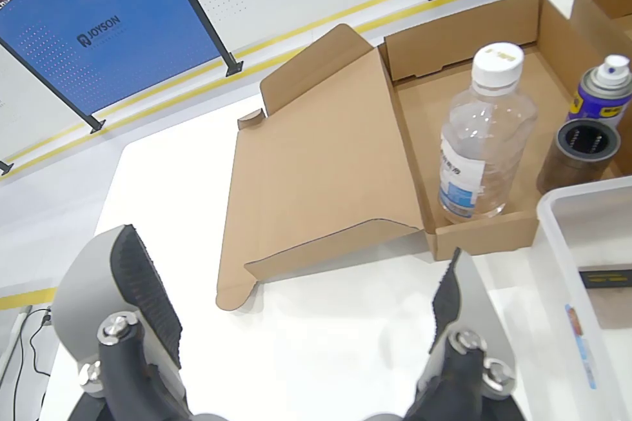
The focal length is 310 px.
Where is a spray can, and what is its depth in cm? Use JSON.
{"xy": [604, 95], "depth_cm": 25.1}
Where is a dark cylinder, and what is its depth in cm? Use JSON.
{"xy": [578, 156], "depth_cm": 25.7}
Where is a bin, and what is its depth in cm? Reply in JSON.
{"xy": [578, 307], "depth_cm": 19.5}
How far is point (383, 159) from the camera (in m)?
0.345
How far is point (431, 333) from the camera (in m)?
0.304
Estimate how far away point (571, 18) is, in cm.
39.1
